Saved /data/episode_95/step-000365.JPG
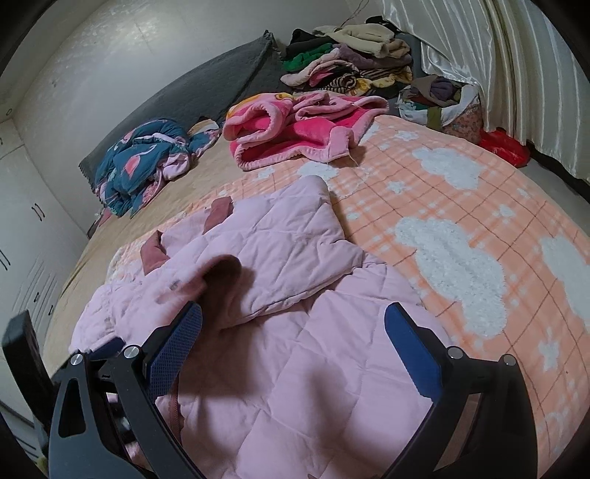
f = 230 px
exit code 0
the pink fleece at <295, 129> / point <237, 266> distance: 46.9 cm.
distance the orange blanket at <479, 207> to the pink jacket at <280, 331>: 29.6 cm.
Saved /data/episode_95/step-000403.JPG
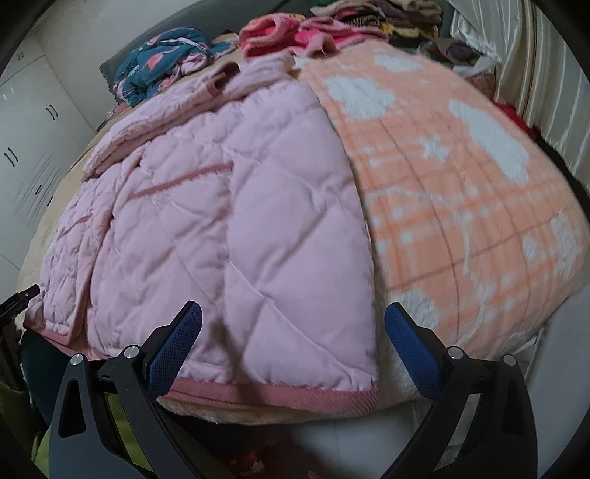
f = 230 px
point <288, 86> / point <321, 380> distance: 32.4 cm.
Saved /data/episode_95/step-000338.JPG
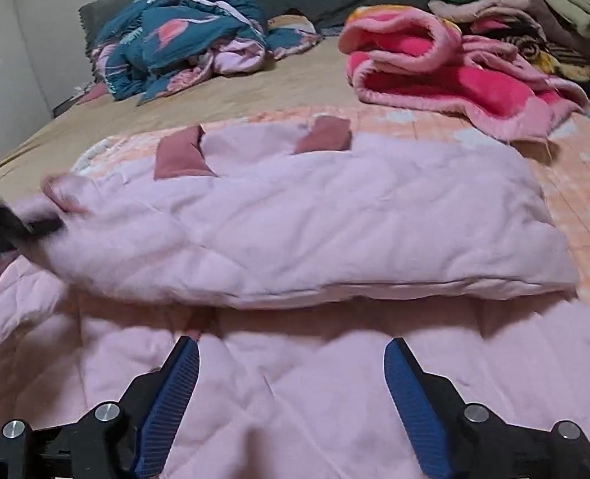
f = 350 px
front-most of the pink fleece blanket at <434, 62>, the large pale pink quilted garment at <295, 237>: The large pale pink quilted garment.
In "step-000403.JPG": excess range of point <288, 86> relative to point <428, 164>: 8.5 cm.
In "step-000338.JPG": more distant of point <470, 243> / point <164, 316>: Point <164, 316>.
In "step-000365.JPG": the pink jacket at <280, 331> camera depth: 20.5 cm.
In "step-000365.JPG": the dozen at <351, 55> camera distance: 108.5 cm.
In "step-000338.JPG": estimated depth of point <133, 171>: 40.2 cm.
